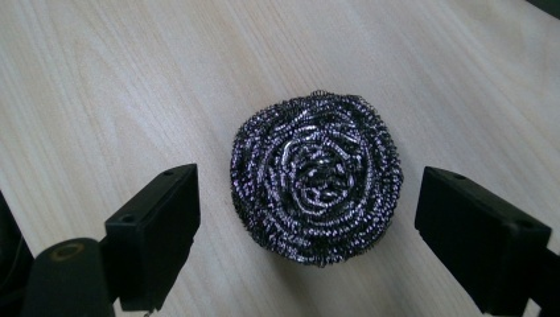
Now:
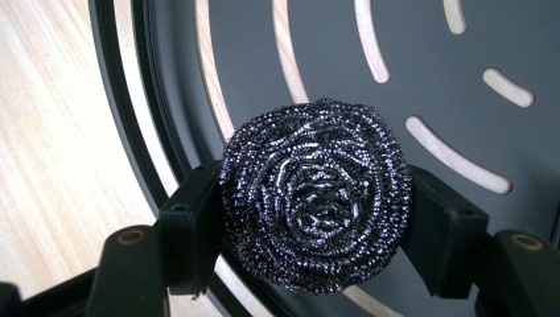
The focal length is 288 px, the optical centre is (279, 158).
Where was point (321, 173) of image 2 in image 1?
moved
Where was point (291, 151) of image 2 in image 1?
moved
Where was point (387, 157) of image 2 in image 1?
moved
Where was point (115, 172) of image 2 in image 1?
out of view
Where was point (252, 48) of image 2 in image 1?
out of view
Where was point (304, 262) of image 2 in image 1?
moved
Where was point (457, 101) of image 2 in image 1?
out of view
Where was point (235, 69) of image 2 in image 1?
out of view
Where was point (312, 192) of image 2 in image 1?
moved
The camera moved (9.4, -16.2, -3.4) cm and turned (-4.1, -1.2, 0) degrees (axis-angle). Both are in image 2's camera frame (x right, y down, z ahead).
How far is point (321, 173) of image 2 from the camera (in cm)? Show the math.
In image 1: it moved, so can't triangulate
Estimated depth ≈ 6.5 cm
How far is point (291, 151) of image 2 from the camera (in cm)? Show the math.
In image 1: it moved, so can't triangulate
Estimated depth ≈ 6.6 cm
